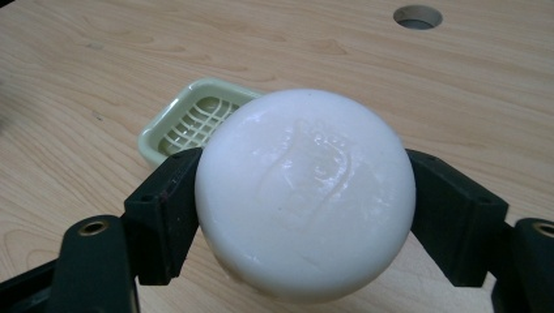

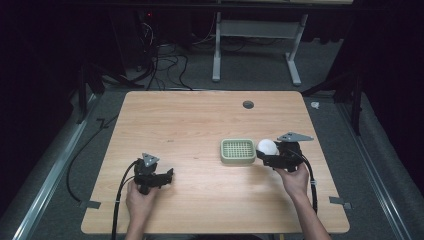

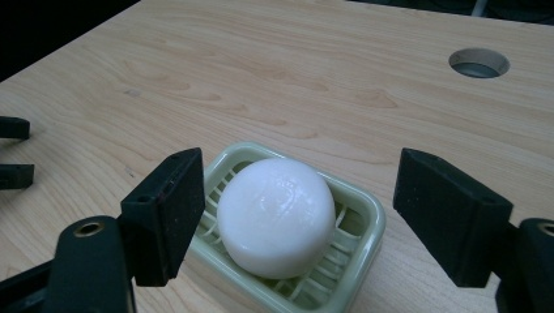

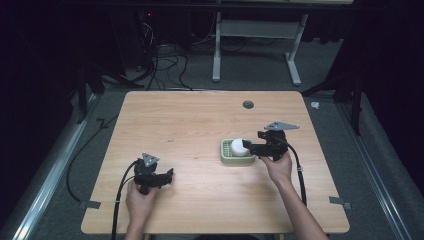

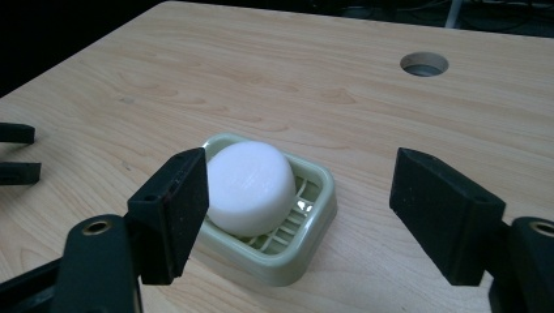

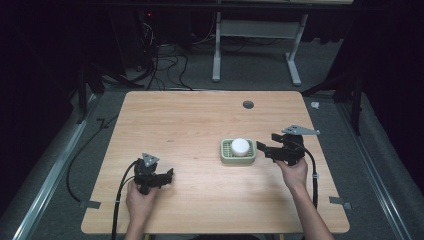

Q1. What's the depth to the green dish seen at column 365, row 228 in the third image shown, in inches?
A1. 6.3 inches

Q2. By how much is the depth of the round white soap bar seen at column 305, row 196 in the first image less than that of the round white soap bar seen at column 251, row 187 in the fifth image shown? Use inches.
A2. 4.3 inches

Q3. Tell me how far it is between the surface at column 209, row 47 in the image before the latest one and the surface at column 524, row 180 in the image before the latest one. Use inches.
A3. 16.0 inches

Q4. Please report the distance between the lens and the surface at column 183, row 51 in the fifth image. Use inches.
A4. 17.3 inches

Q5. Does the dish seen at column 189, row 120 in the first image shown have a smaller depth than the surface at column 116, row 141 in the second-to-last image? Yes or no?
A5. yes

